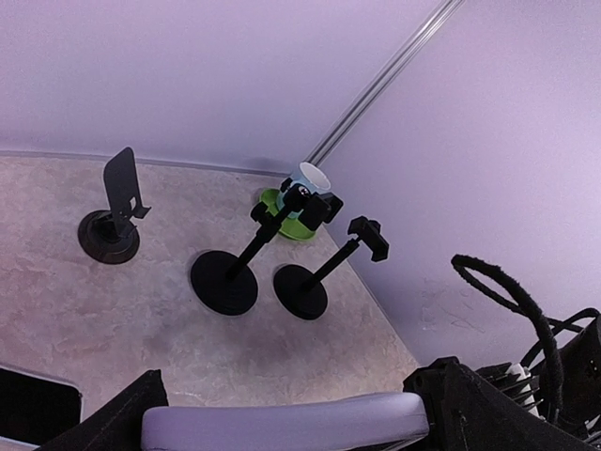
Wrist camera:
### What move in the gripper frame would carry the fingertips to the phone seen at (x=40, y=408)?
In the gripper's frame, the offset from the fingertips to the phone seen at (x=40, y=408) is 25.5 cm to the left, 16.8 cm down and 5.6 cm forward.

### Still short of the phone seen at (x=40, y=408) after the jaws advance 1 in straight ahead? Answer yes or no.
yes

